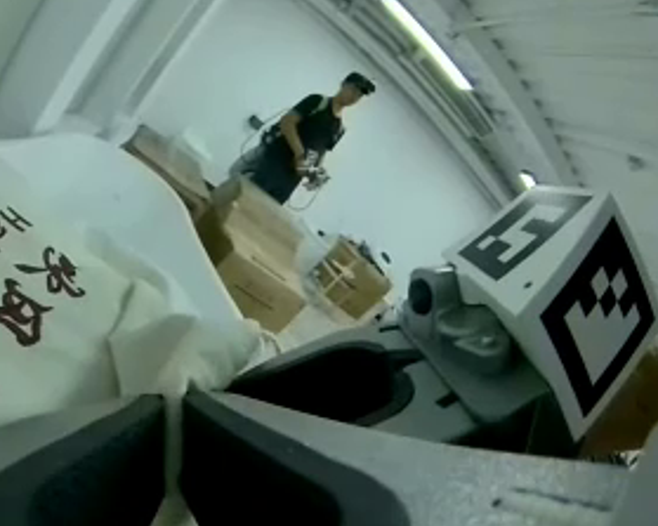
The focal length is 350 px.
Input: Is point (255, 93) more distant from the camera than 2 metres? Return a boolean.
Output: True
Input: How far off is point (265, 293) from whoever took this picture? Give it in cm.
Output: 191.5 centimetres.
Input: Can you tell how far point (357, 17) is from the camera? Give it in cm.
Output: 363.1 centimetres.
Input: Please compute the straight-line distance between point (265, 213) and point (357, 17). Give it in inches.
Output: 114.5 inches.
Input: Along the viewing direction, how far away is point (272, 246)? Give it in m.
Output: 2.160 metres.
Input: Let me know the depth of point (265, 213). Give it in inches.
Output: 86.4 inches.
